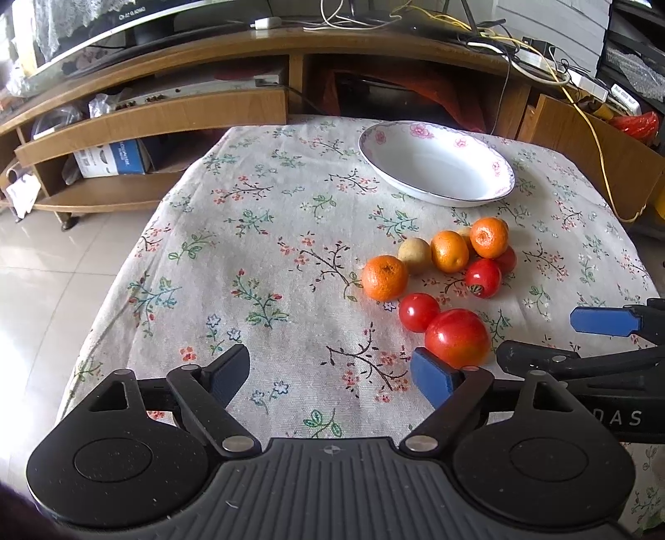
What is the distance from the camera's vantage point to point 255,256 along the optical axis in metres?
0.247

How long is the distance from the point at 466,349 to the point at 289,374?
0.109 meters

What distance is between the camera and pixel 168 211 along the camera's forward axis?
272 mm

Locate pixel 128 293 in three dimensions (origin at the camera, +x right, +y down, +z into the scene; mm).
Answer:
(-160, 10, 207)

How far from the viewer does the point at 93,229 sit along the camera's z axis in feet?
2.195

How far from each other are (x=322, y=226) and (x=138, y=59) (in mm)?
501

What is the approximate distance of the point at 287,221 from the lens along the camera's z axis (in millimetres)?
277

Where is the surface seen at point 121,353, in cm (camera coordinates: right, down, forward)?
(-14.7, 5.2, 17.7)

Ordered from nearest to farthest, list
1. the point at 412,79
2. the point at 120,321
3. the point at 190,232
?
the point at 120,321, the point at 190,232, the point at 412,79

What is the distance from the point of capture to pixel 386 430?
16.9 cm

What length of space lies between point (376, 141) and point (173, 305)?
29.1 centimetres

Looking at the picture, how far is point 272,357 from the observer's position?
0.637ft

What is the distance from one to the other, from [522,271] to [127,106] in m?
0.656

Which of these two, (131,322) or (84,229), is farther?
(84,229)

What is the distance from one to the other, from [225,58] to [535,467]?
52.3 centimetres

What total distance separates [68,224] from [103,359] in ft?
2.699

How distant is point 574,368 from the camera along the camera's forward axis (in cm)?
9.8

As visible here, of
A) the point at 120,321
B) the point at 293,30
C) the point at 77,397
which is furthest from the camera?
the point at 293,30

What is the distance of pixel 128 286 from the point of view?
0.210 meters

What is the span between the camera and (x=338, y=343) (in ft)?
0.675

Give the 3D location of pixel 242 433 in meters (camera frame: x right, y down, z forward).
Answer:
(-0.021, 0.036, 0.065)

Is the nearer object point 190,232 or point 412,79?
point 190,232

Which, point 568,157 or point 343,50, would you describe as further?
point 568,157
